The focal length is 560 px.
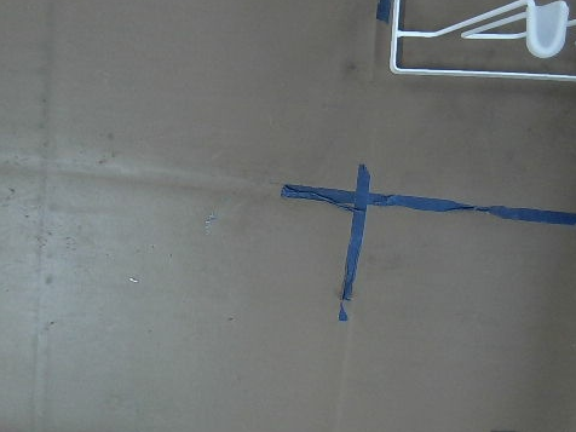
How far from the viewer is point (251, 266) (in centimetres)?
45.4

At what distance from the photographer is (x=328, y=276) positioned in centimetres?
45.7

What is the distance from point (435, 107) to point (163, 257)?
0.244 metres

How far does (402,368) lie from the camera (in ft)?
1.531

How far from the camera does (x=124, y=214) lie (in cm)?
44.7

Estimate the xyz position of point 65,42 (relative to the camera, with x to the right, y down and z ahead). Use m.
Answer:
(-0.170, -0.132, 0.433)

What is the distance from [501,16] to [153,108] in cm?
27.5

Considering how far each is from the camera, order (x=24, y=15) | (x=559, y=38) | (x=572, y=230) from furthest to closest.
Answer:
(x=572, y=230)
(x=24, y=15)
(x=559, y=38)

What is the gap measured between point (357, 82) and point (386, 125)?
0.040 m

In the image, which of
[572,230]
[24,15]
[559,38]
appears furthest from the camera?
[572,230]

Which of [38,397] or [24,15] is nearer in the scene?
[24,15]

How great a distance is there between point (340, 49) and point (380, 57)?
0.031 metres

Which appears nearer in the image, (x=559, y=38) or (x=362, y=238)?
(x=559, y=38)

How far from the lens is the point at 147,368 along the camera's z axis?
1.513 feet

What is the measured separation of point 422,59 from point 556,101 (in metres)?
0.109

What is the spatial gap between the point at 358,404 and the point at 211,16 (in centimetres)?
33.4

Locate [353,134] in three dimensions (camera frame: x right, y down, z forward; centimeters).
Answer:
(5.1, -6.3, 44.6)

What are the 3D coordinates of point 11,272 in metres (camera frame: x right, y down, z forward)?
(-0.225, 0.046, 0.450)

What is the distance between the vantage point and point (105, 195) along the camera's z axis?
1.461 feet

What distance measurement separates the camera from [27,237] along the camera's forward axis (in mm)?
447

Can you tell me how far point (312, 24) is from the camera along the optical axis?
1.431 ft

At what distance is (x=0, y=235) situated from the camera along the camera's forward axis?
0.447 metres

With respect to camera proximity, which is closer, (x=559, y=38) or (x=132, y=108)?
(x=559, y=38)
